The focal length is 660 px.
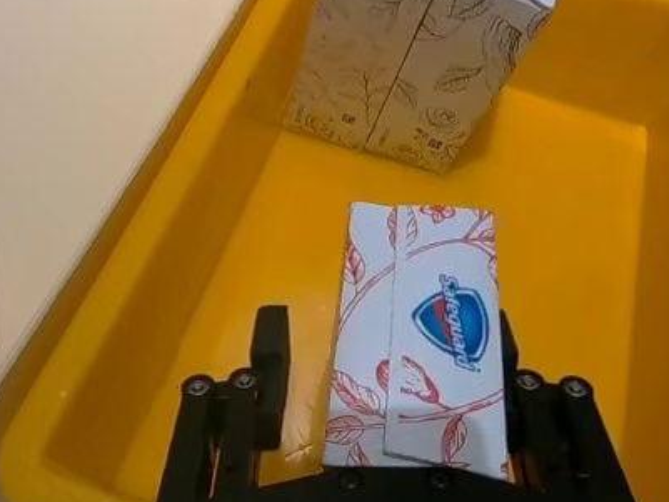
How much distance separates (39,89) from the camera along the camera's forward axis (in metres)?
0.284

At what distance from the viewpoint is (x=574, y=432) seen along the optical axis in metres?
0.141

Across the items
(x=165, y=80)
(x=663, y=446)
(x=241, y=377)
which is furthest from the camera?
(x=165, y=80)

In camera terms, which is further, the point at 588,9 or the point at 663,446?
the point at 588,9

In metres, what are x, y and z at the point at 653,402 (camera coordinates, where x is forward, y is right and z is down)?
(0.221, 0.106, 0.051)

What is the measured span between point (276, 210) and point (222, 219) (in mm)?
34

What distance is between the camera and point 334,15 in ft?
0.698

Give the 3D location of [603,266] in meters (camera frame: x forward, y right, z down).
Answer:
(0.265, 0.109, 0.006)

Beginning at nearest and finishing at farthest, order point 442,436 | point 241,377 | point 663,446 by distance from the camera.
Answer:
point 442,436, point 241,377, point 663,446

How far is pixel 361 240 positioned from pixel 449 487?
5.6cm

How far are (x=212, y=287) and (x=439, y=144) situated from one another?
104 millimetres

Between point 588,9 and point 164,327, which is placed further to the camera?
point 588,9

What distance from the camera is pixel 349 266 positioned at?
0.148 metres

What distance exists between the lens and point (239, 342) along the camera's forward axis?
0.791ft

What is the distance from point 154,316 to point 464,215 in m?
0.099

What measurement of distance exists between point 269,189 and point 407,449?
6.08 inches

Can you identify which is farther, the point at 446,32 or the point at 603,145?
the point at 603,145

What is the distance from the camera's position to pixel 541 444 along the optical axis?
138mm

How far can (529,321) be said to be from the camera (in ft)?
0.833

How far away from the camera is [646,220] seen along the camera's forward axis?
0.269m

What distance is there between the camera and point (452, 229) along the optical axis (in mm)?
152

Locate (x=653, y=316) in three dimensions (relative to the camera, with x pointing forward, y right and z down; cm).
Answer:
(23.9, 11.6, 2.4)

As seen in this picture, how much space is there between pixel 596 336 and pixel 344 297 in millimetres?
147
